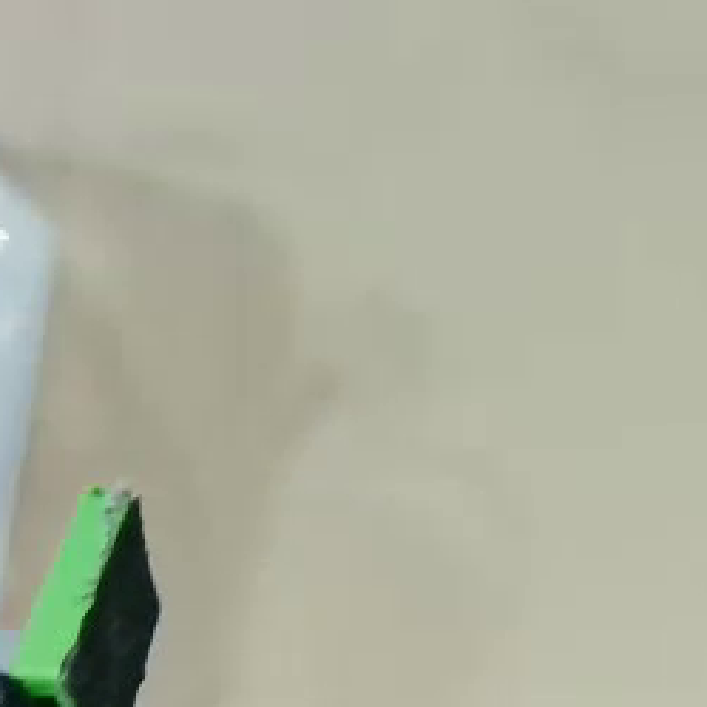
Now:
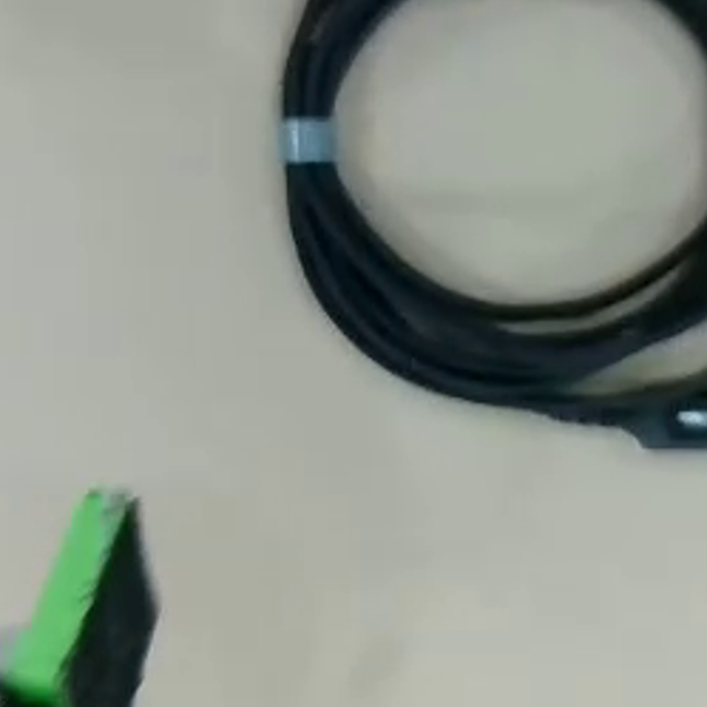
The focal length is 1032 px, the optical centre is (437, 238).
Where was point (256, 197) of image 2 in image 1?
out of view
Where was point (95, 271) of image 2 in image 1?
out of view
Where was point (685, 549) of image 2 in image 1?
[668, 14]
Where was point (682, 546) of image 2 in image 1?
[666, 12]
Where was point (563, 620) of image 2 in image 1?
[572, 52]
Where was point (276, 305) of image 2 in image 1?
out of view
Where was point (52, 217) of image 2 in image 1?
out of view
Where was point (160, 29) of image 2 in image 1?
out of view
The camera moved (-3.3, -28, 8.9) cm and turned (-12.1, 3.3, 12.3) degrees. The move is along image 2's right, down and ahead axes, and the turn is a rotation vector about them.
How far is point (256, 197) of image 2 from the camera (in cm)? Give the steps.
Match in image 1: out of view, so can't triangulate
Estimated depth ≈ 28.5 cm
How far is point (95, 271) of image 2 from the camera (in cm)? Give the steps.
Match in image 1: out of view, so can't triangulate
Estimated depth ≈ 29.1 cm
